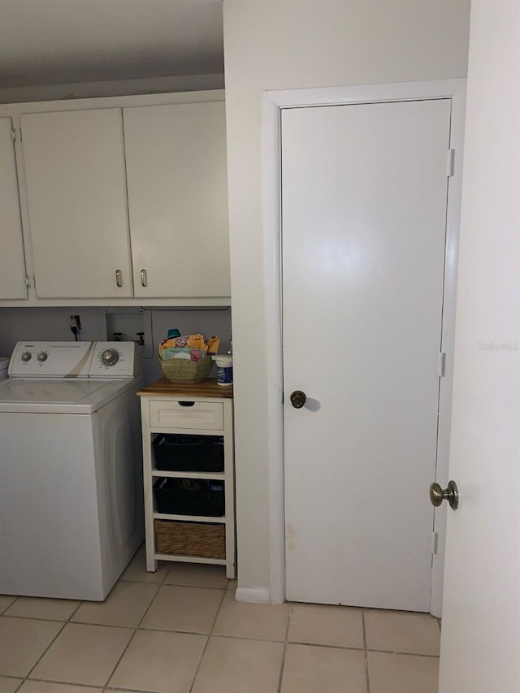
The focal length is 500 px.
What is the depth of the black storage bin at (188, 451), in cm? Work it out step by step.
Edges: (152, 452), (224, 454)
Physical size ≈ 32.2 cm
Size in pixels = sqrt((224 - 152)^2 + (454 - 452)^2) = 72 px
Depth = focal length * physical size / size in pixels = 500 * 32.2 / 72 = 223.6 cm
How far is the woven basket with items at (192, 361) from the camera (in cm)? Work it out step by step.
Edges: (158, 352), (217, 352)
Physical size ≈ 27.4 cm
Size in pixels = 217 - 158 = 59 px
Depth = focal length * physical size / size in pixels = 500 * 27.4 / 59 = 232.2 cm
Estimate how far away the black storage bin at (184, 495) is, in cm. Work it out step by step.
Edges: (153, 495), (224, 499)
Physical size ≈ 32.6 cm
Size in pixels = sqrt((224 - 153)^2 + (499 - 495)^2) = 71 px
Depth = focal length * physical size / size in pixels = 500 * 32.6 / 71 = 229.6 cm
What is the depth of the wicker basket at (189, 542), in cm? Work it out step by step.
Edges: (154, 537), (225, 542)
Physical size ≈ 32.7 cm
Size in pixels = sqrt((225 - 154)^2 + (542 - 537)^2) = 71 px
Depth = focal length * physical size / size in pixels = 500 * 32.7 / 71 = 230.3 cm
